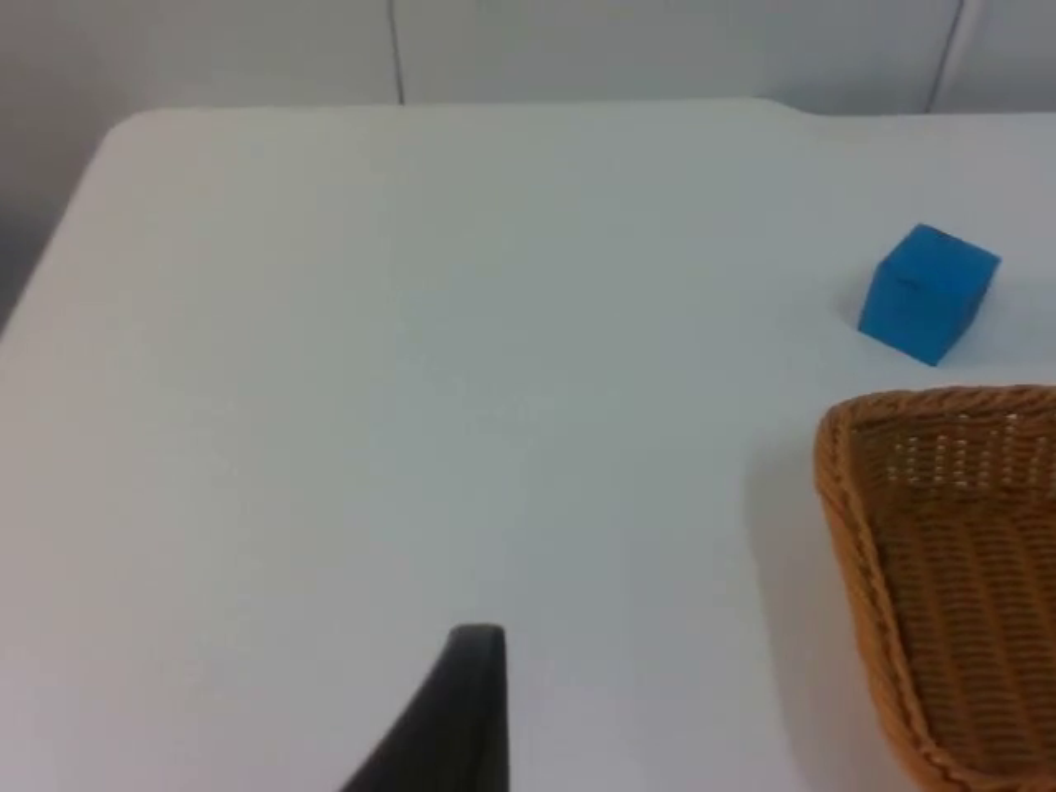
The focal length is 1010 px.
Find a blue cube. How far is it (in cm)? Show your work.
Pixel: (928, 292)
Endpoints: (899, 349), (952, 236)
Size in pixels = sqrt((952 - 899)^2 + (349 - 236)^2) = 125 px
Physical size ≈ 6.7 cm
Depth = focal length * physical size / size in pixels = 1010 * 6.7 / 125 = 54.1 cm
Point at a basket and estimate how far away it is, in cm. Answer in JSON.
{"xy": [949, 563], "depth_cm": 46.5}
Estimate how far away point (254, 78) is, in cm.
73.6
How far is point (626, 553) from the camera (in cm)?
48.4
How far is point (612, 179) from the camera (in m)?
0.69
